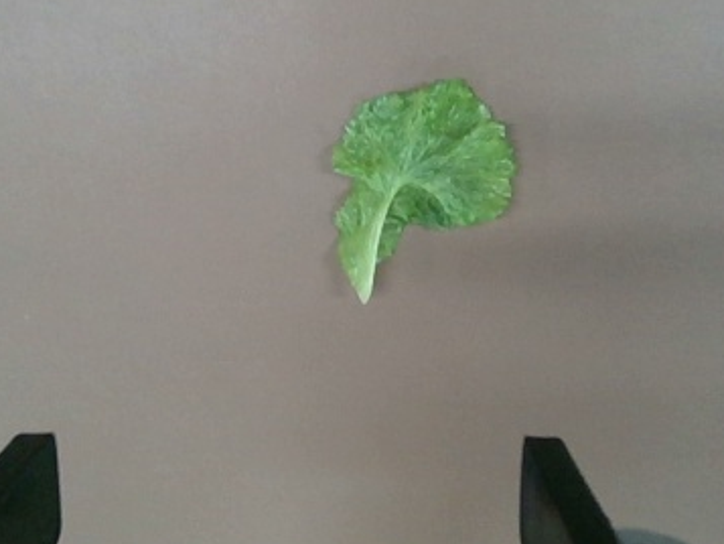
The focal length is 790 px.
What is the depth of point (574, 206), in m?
0.593
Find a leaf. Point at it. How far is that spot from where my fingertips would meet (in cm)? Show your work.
Where the fingertips would meet: pixel (289, 483), depth: about 16.4 cm
Leaf: pixel (424, 155), depth: about 57.7 cm
Forward = object depth - fingertip depth = 57.7 - 16.4 = 41.3 cm
Right of the fingertips: about 7.3 cm
Down from the fingertips: about -8.4 cm
Total distance = sqrt(forward^2 + right^2 + down^2) = sqrt(41.3^2 + 7.3^2 + (-8.4)^2) = 42.8 cm
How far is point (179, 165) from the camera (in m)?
0.598
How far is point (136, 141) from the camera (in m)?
0.596
